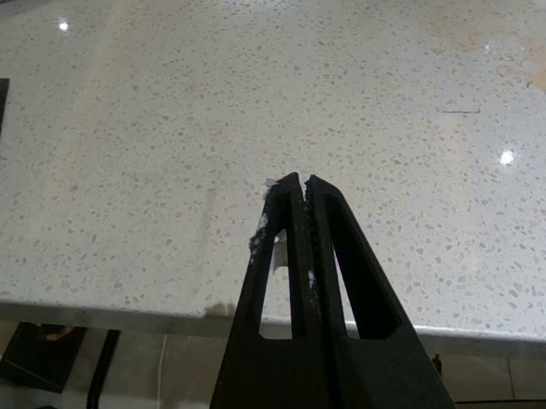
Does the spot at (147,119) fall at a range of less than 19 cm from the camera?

no

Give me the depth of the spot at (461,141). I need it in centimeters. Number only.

31.2

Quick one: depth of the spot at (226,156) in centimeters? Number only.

30.3

